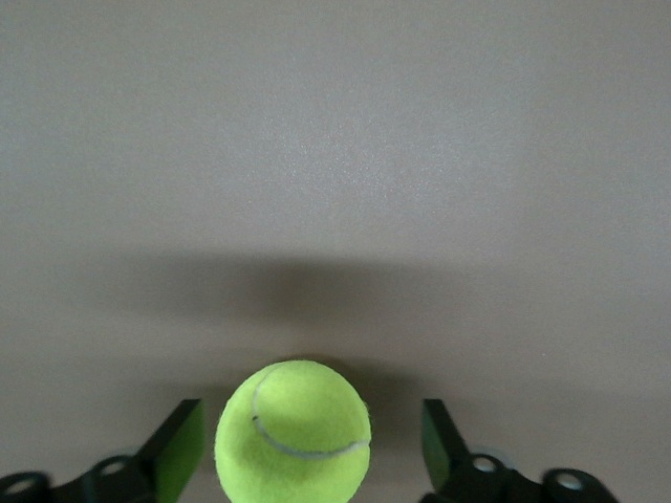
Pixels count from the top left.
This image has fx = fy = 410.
Q1. Along the viewing direction, how far away is the spot at pixel (492, 268)? Round it.
A1. 20 cm

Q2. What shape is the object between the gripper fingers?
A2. Round, like a sphere

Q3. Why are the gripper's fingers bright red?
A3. They aren't red; they're mostly black.

Q4. I need to know which of the fuzzy yellow-green tennis ball located at (293, 432) and the spot at pixel (129, 297) is farther from the camera.
A4. The spot at pixel (129, 297)

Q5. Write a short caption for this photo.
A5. A tennis ball sits between two black gripper fingers on a plain grey surface.

